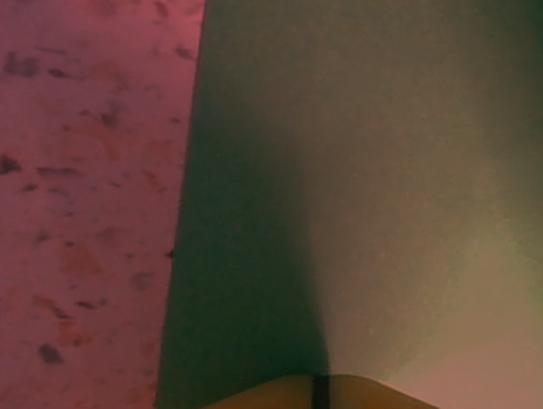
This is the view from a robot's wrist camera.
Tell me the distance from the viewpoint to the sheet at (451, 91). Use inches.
3.1 inches
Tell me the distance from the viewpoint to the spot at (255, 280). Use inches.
3.2 inches
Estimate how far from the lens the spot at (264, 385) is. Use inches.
3.4 inches
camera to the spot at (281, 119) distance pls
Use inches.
2.9 inches
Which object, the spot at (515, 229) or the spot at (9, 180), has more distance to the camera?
the spot at (515, 229)
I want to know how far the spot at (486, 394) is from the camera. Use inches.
4.1 inches
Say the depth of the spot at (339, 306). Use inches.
3.5 inches
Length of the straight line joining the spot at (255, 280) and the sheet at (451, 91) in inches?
1.3 inches
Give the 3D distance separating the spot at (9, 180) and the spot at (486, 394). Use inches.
3.0 inches
